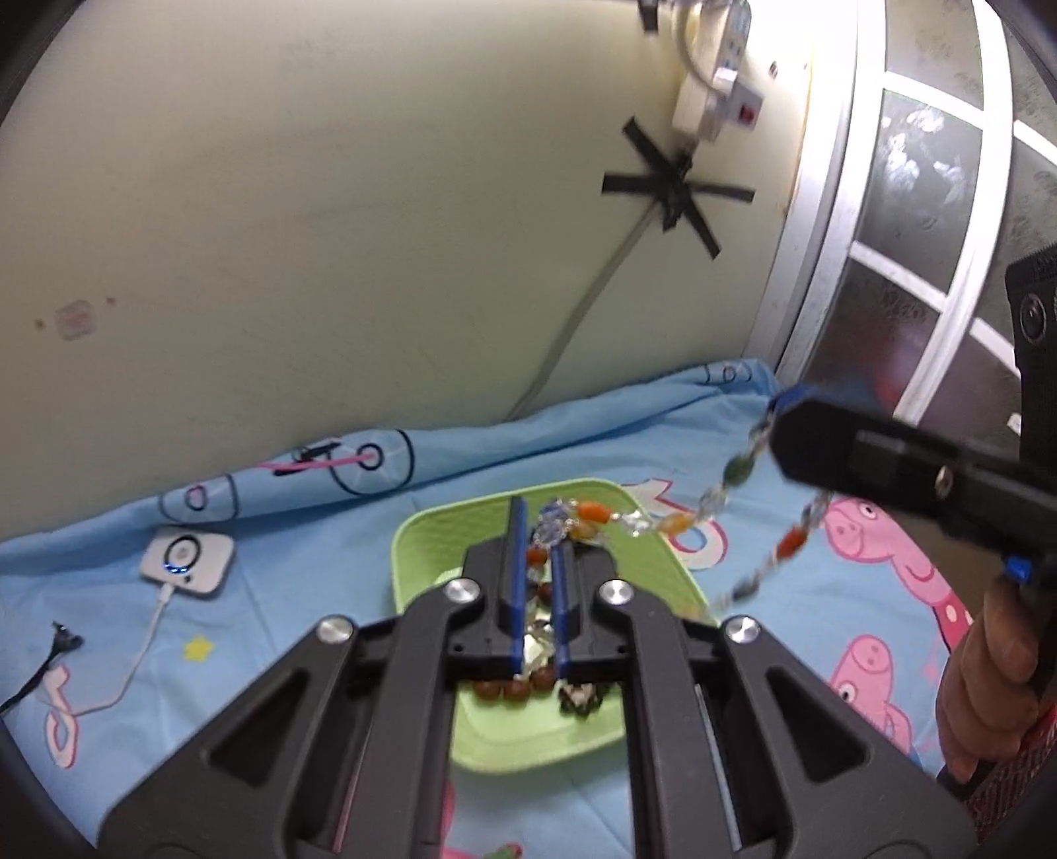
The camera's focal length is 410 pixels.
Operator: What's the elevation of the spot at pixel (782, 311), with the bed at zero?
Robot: 10.3 cm
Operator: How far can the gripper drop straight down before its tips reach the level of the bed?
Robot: 15.2 cm
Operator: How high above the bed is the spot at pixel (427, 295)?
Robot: 14.7 cm
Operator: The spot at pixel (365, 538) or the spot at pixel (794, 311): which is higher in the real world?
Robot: The spot at pixel (794, 311)
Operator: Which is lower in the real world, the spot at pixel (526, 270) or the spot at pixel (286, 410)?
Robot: The spot at pixel (286, 410)
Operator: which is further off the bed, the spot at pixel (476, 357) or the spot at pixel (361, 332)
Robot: The spot at pixel (361, 332)
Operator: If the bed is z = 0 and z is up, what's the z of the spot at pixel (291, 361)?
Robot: 11.9 cm
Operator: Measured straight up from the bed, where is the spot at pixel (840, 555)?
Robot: 0.0 cm
